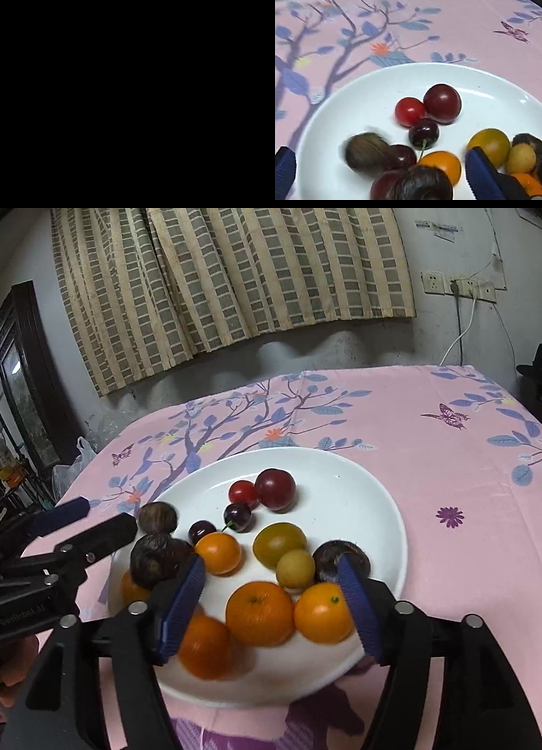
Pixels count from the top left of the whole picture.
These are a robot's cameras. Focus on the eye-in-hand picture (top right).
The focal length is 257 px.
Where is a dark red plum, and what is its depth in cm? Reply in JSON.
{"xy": [442, 103], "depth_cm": 24.3}
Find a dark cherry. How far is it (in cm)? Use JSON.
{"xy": [424, 133], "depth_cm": 22.4}
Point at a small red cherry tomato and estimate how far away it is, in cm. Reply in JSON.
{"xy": [410, 111], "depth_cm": 24.2}
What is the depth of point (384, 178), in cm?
17.1
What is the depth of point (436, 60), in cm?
35.0
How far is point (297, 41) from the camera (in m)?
0.38
